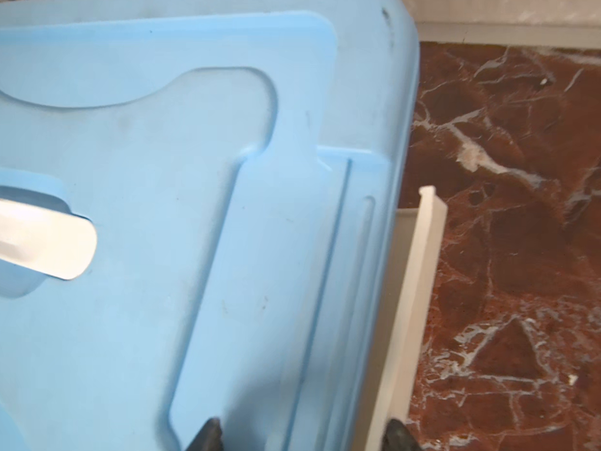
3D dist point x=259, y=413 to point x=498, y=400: 21.2cm.
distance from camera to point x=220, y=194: 11.9cm.
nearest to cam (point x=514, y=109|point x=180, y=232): Point x=180, y=232.
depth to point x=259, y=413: 8.9cm.
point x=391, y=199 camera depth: 9.7cm.
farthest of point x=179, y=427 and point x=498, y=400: Point x=498, y=400.
